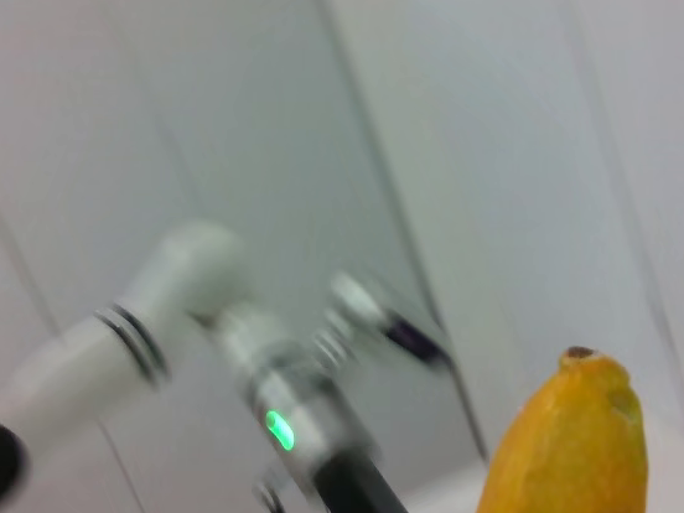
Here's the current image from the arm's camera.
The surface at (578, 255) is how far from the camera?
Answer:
about 842 mm
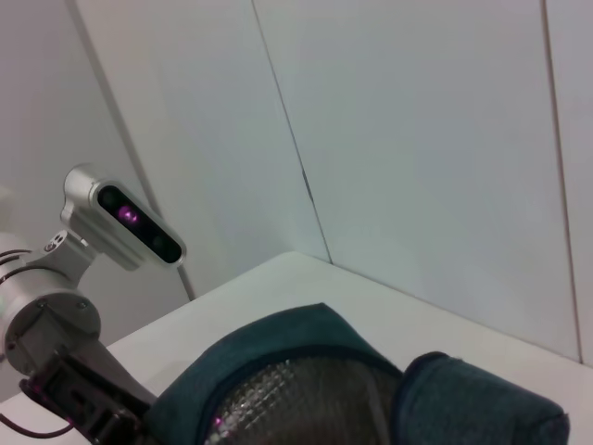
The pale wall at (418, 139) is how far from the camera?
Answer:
about 549 mm
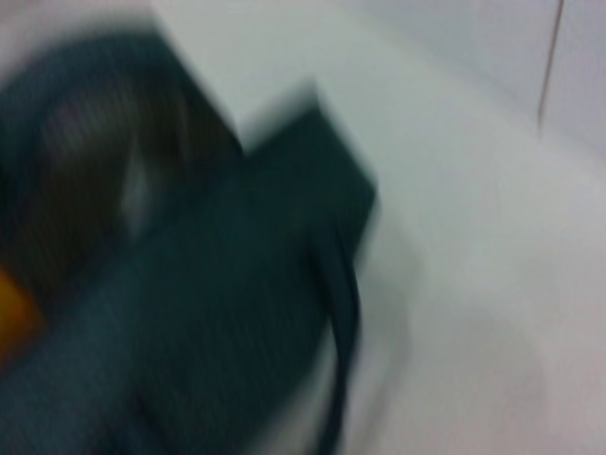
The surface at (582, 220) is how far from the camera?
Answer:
about 448 mm
